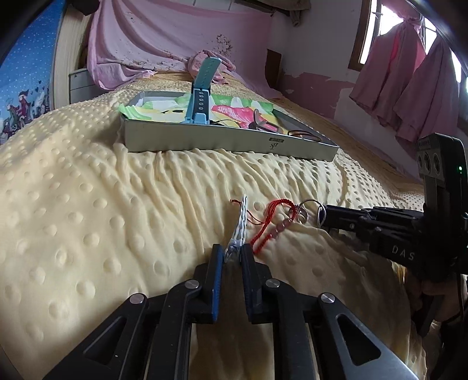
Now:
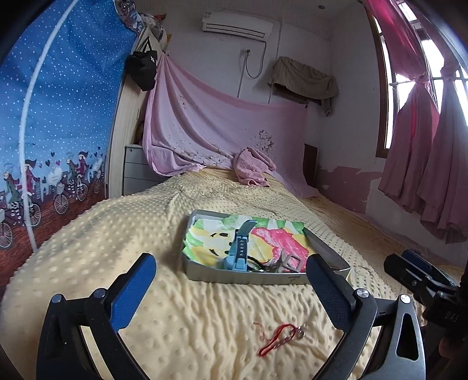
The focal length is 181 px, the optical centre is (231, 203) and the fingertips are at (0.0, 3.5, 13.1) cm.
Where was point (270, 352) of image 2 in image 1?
[266, 245]
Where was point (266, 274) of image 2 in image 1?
[238, 130]
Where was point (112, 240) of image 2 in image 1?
[36, 134]
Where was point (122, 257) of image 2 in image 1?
[42, 146]
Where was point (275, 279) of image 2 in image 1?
[251, 142]
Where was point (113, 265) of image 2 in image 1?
[27, 156]
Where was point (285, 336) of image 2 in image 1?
[282, 218]
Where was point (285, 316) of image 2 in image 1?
[275, 189]
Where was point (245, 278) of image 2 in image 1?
[209, 141]
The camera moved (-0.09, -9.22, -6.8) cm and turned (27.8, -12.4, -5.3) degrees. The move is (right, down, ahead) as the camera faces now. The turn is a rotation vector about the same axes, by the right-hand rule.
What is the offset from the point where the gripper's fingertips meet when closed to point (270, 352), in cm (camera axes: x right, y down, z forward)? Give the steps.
Match in image 1: (266, 245)
Lens distortion: too large to triangulate
Estimated depth ≈ 15.9 cm
Right of the camera ≈ 4.7 cm
Down from the camera ≈ 18.0 cm
From the fingertips = (right, down, depth) - fingertips = (4.7, 18.0, 15.9) - (0.0, 3.5, 13.1) = (4.7, 14.5, 2.8) cm
Between the fingers? no
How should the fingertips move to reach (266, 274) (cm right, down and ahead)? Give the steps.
Match in image 1: (238, 130)
Lens distortion: too large to triangulate
Estimated depth ≈ 26.6 cm
Right of the camera ≈ 5.5 cm
Down from the camera ≈ 11.1 cm
From the fingertips = (right, down, depth) - fingertips = (5.5, 11.1, 26.6) - (0.0, 3.5, 13.1) = (5.5, 7.6, 13.5) cm
Between the fingers? no
